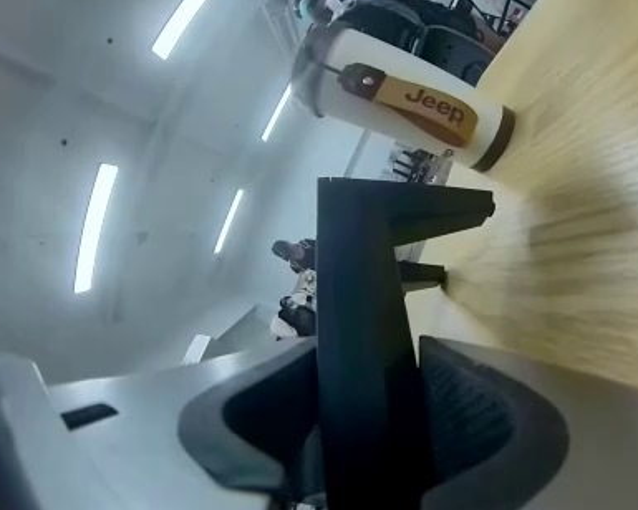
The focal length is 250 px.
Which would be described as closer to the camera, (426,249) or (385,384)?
(385,384)

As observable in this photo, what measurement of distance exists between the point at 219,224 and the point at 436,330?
514.9 cm

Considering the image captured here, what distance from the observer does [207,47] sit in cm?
245.8

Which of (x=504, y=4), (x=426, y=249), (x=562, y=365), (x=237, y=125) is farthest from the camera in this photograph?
(x=237, y=125)

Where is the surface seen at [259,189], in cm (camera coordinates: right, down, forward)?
(-124.3, -130.7, 503.7)

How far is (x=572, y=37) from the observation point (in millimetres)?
76

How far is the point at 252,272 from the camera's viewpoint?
541.3 centimetres

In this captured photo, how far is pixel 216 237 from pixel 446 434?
17.421 ft

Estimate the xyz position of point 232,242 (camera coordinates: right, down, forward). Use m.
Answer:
(-1.838, -0.239, 5.358)

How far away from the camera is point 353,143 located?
4463 mm

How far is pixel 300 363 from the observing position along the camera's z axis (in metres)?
0.08

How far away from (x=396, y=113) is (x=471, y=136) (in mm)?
57

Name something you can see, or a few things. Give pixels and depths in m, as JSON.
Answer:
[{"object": "lidded cup", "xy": [405, 103], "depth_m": 0.142}]

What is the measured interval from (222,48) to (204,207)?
2575 mm

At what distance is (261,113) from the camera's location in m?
4.22

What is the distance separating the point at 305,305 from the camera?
8.287 feet

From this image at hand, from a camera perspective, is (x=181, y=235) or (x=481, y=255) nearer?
(x=481, y=255)

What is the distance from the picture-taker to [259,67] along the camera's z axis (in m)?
3.41
